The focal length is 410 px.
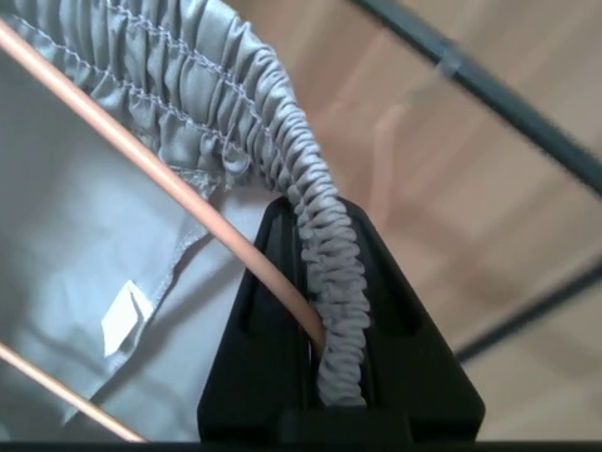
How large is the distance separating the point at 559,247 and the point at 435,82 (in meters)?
0.351

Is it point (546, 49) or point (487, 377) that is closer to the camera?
point (546, 49)

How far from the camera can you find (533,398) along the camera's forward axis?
35.34 inches

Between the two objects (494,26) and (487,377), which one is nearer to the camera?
(494,26)

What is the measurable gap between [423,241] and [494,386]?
0.404m

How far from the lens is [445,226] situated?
742 mm

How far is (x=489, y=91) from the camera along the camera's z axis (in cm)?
33.5

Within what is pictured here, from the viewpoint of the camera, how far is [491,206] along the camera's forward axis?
0.695 m

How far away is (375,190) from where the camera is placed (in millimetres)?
750

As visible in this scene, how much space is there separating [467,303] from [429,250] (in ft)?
0.459

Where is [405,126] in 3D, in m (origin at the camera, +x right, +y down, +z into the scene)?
(0.169, -0.162, 0.675)

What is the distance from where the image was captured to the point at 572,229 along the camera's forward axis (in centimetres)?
67.6

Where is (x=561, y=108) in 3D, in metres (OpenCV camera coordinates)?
(0.366, -0.165, 0.589)

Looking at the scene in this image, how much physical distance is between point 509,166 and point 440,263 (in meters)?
0.218

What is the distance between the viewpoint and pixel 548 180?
0.643 meters

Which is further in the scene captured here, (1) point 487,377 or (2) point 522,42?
(1) point 487,377

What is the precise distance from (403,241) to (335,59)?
35.1 cm

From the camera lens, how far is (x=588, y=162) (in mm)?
329

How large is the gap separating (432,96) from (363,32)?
5.64 inches

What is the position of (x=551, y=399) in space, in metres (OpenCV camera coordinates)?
(0.529, 0.368, 0.883)

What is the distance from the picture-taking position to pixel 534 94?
0.591 meters
